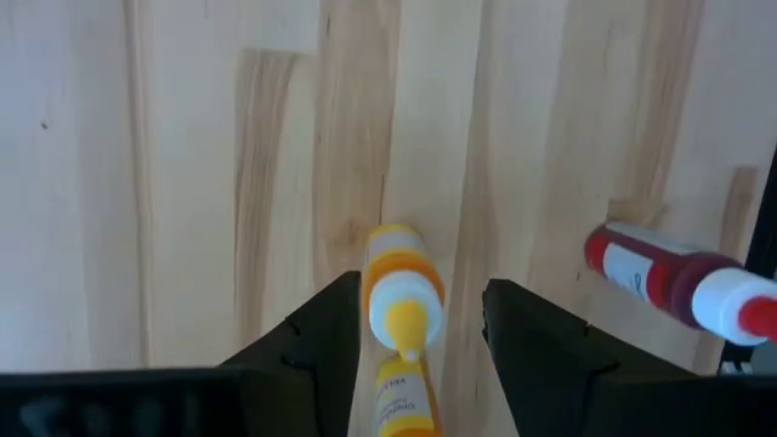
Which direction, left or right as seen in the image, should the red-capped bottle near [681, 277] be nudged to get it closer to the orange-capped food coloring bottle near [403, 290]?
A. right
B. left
B
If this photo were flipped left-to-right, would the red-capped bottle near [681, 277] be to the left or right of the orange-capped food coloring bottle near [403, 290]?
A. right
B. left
B
